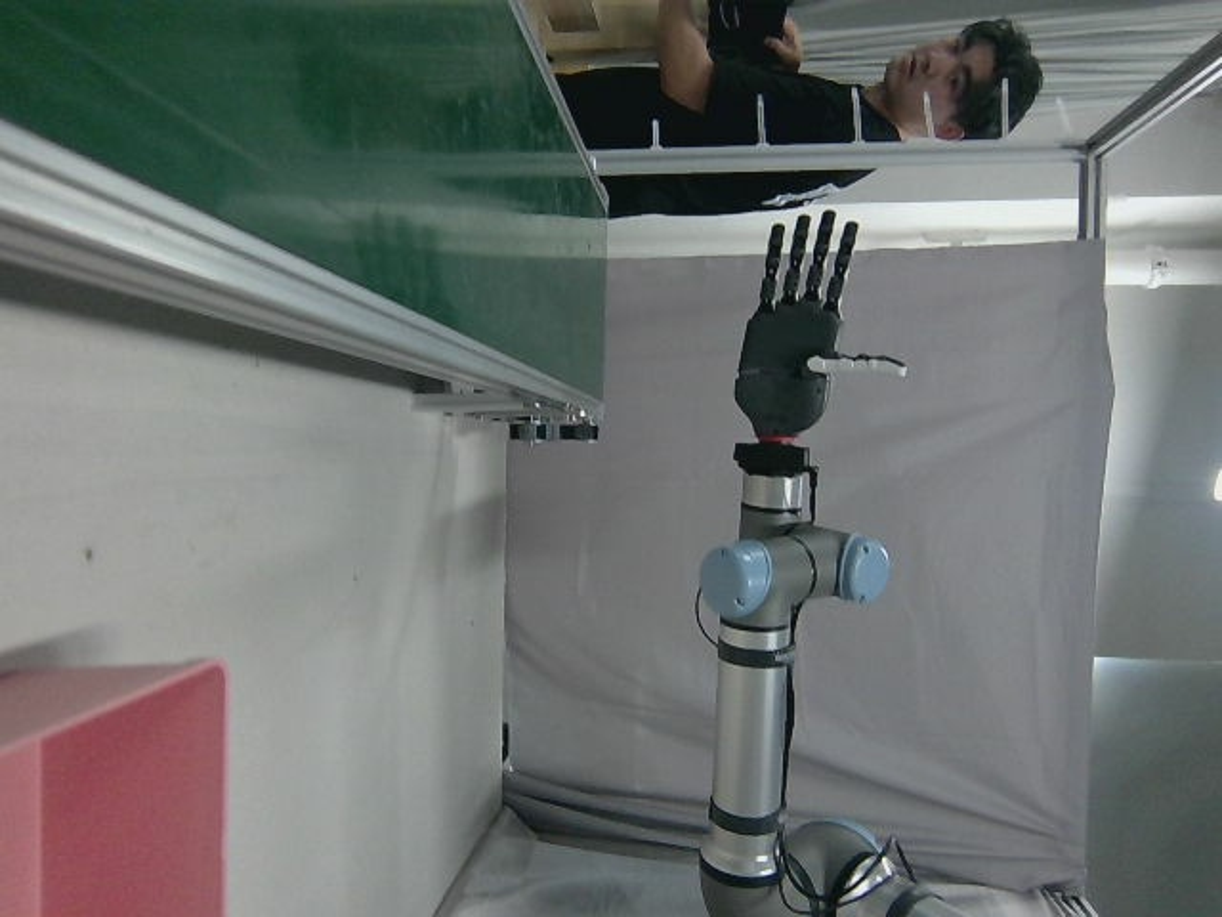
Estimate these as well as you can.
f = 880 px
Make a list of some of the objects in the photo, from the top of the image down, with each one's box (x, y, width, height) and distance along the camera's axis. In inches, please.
gray curtain: [506, 243, 605, 647], 54.6 in
pink plastic bin: [0, 661, 227, 256], 18.1 in

